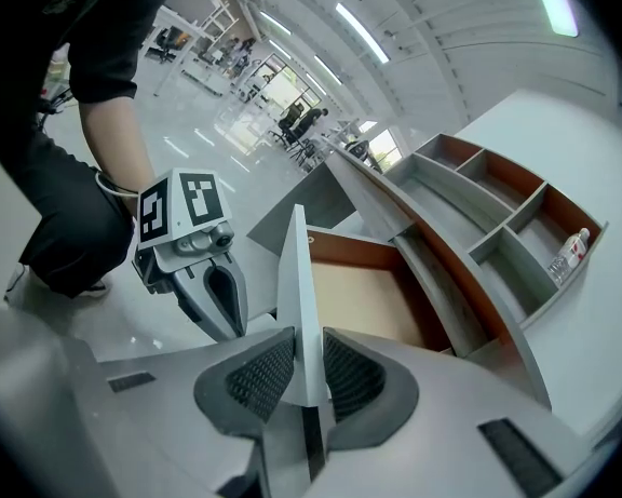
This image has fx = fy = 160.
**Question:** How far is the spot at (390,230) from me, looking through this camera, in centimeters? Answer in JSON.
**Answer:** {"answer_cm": 27.6}

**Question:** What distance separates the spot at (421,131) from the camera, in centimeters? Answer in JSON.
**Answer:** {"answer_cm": 248.4}

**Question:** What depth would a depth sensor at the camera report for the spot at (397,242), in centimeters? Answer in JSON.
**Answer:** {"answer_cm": 25.3}

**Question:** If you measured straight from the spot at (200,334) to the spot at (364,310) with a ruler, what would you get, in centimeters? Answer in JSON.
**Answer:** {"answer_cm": 54.7}

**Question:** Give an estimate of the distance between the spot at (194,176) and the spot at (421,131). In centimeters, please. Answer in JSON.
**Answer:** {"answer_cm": 402.5}

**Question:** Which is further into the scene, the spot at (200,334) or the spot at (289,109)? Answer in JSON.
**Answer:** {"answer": "spot at (289,109)"}

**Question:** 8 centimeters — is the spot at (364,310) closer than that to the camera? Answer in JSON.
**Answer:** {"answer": false}

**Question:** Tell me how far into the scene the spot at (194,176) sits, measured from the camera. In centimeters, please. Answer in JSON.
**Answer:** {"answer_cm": 13.5}

